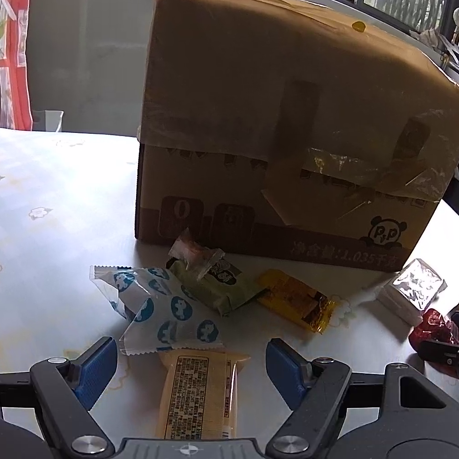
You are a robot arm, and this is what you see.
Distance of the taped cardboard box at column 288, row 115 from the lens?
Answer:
approx. 22.7cm
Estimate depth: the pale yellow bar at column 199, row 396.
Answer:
approx. 16.9cm
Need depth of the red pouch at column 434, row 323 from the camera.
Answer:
approx. 25.0cm
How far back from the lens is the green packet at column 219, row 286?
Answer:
approx. 25.5cm
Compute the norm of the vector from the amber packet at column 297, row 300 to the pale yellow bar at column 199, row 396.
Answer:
approx. 13.1cm
